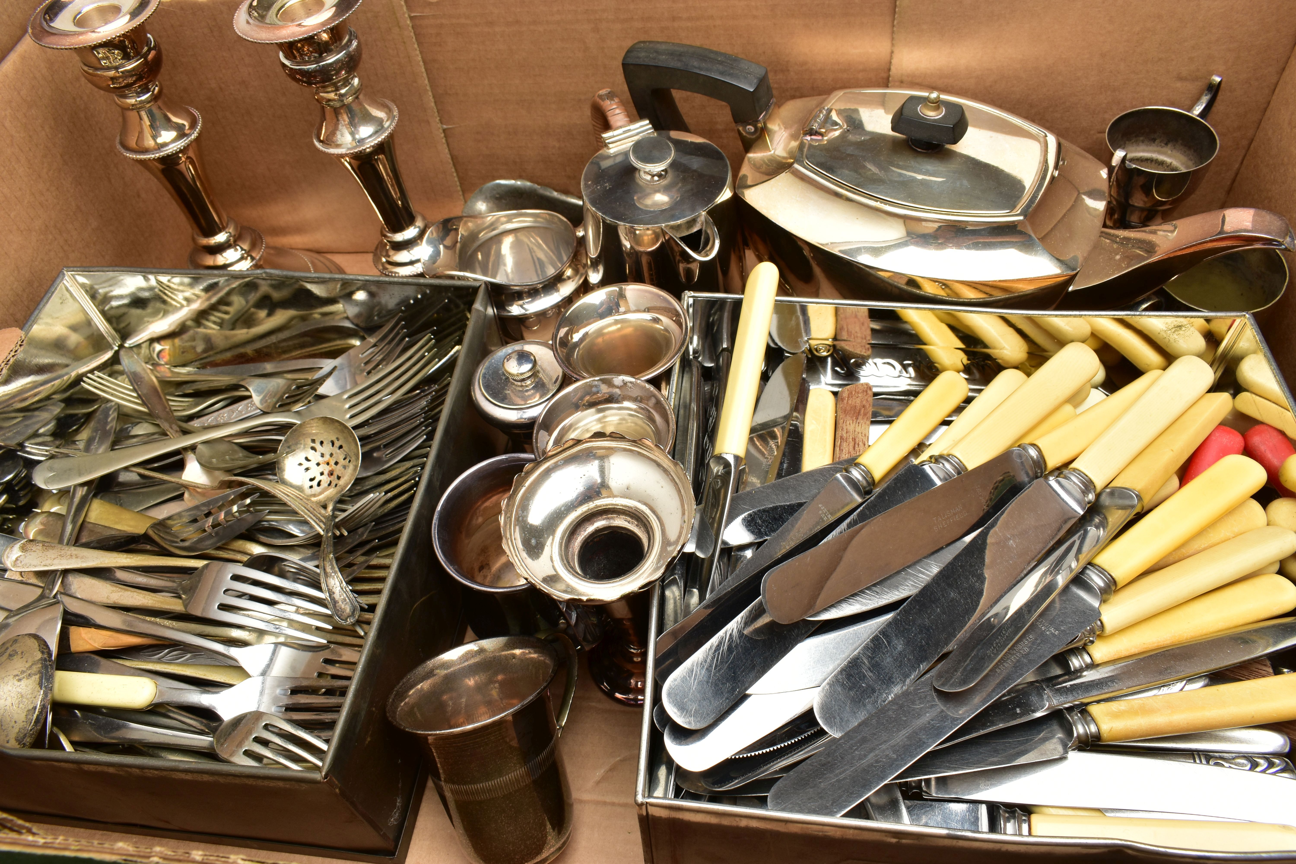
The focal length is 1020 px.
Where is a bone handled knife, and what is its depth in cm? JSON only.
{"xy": [1001, 556], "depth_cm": 36.1}
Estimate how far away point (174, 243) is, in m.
0.651
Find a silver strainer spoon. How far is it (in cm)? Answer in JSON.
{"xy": [323, 482], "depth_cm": 46.6}
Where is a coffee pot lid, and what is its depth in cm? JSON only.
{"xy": [928, 154], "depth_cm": 46.4}
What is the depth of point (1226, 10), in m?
0.493
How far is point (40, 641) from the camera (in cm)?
40.5
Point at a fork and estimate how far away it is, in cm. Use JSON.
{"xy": [332, 406], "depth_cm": 49.6}
